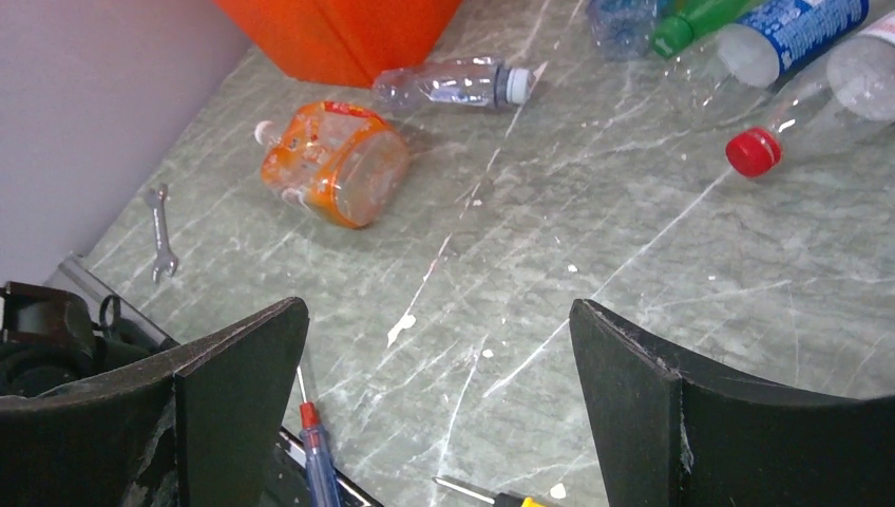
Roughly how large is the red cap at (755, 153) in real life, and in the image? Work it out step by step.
True size ≈ 3.1 cm
Opposite edges: (740, 133), (767, 170)
Size in pixels = √((767 − 740)² + (170 − 133)²) = 46 px
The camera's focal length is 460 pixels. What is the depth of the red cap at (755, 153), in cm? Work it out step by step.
Depth = focal length × true size / size in pixels = 460 × 3.1 / 46 = 31.0 cm
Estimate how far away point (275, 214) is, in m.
0.520
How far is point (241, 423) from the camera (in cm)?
10.6
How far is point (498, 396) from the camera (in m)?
0.340
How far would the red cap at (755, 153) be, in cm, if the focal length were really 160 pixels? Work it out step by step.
Depth = focal length × true size / size in pixels = 160 × 3.1 / 46 = 10.8 cm
